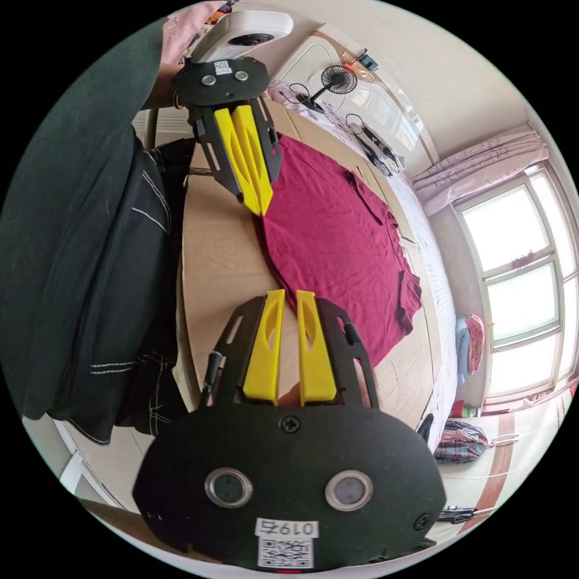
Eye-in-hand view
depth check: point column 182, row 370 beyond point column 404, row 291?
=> no
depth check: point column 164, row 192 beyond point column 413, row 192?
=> no
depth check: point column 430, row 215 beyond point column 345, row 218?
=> yes
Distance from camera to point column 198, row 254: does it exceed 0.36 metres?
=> no
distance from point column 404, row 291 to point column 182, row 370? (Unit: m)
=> 0.741
